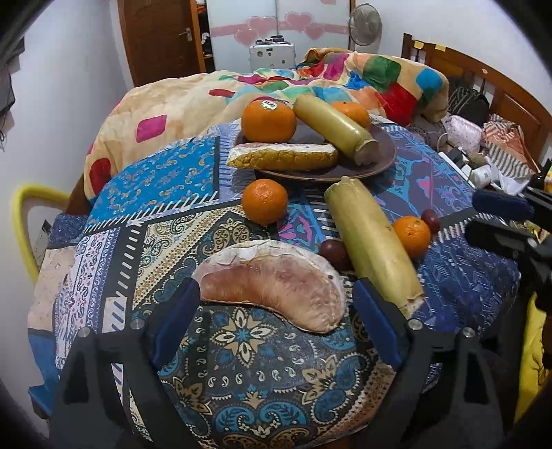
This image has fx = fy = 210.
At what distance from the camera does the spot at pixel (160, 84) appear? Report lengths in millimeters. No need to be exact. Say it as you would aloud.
five hundred seventy-four millimetres
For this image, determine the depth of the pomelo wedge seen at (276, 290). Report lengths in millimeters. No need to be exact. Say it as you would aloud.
one hundred twenty-one millimetres
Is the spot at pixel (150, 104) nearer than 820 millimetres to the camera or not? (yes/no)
yes
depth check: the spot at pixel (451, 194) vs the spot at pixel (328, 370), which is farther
the spot at pixel (451, 194)
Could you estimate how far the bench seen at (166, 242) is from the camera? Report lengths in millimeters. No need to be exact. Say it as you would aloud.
one hundred seventy millimetres
